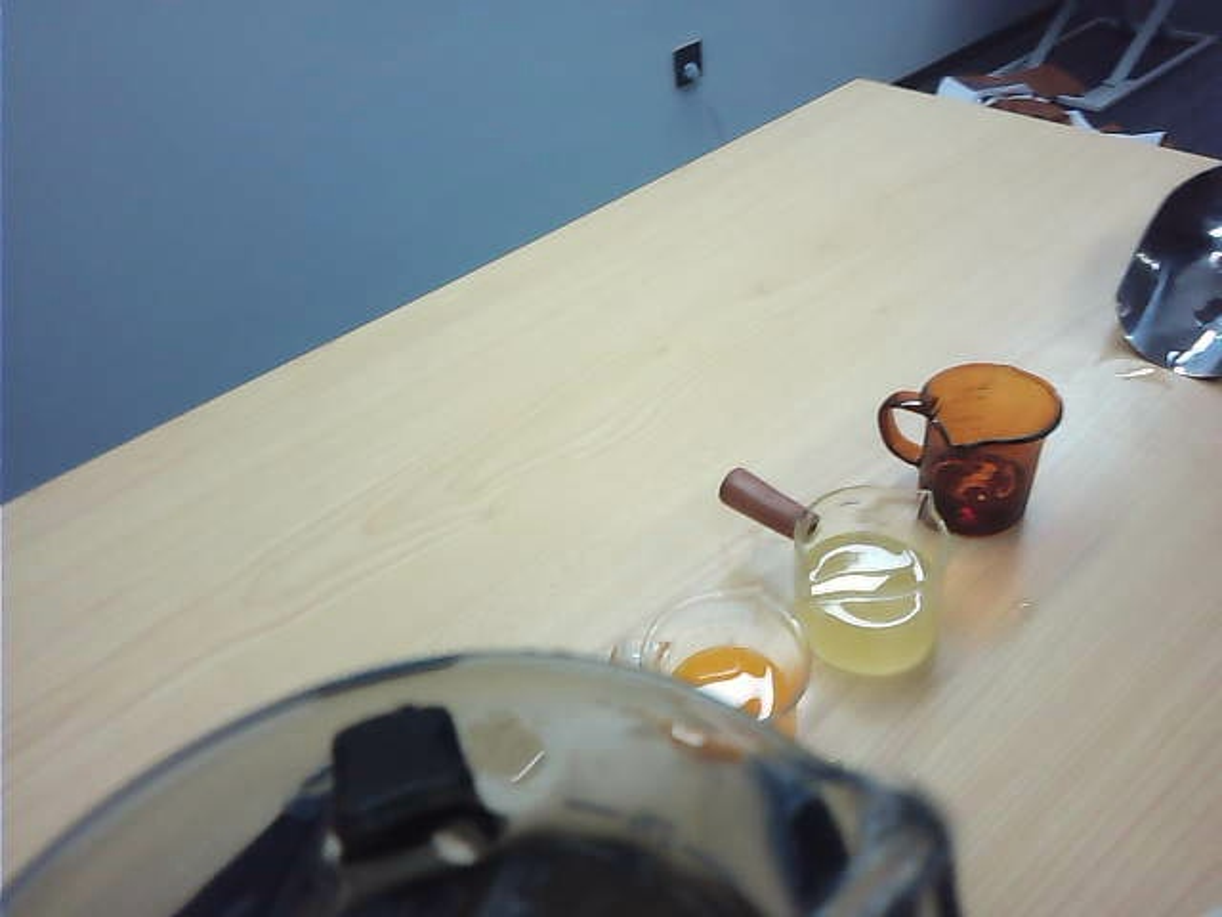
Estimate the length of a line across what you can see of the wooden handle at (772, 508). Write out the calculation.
Real span ≈ 4.7 cm
Endpoints: (722, 480), (812, 530)
Span in the image = √((812 - 722)² + (530 - 480)²) = 103 px
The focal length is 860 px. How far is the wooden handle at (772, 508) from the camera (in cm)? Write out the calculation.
Depth = focal length × real span / span in the image = 860 × 4.7 / 103 = 39.2 cm
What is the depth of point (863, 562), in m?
0.363
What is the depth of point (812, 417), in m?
0.487
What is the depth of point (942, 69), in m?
2.752
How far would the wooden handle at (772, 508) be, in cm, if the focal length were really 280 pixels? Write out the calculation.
Depth = focal length × real span / span in the image = 280 × 4.7 / 103 = 12.8 cm
